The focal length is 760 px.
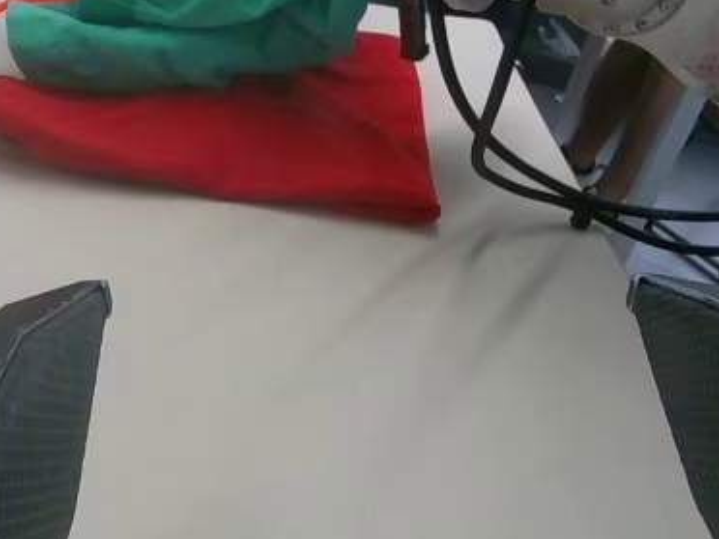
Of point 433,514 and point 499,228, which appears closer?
point 433,514

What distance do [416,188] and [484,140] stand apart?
0.042 m

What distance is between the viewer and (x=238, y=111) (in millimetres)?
376

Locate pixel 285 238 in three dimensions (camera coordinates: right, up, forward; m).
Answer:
(-0.031, 0.013, 0.312)

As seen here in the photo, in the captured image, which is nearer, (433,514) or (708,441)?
(708,441)

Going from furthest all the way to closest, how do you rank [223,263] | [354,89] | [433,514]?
[354,89]
[223,263]
[433,514]

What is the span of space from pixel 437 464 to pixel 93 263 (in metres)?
0.141

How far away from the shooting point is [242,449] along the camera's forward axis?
213 mm

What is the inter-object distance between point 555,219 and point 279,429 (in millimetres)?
206

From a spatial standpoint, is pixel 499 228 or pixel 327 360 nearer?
pixel 327 360

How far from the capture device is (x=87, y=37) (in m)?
0.345

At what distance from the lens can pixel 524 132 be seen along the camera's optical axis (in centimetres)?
46.3

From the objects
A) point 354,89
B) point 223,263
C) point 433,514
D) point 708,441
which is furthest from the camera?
point 354,89

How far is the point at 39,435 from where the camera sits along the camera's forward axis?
73 mm

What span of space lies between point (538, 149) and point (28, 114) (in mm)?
278

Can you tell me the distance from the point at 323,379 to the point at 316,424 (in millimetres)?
21

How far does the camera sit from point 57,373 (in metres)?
0.079

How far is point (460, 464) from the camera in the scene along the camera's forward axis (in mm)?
227

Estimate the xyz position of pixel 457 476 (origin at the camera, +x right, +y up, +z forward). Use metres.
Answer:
(0.027, -0.059, 0.223)

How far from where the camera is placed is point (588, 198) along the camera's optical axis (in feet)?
1.223

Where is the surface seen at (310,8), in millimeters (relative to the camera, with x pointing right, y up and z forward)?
(-24, 125, 358)

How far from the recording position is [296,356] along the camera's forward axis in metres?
0.252
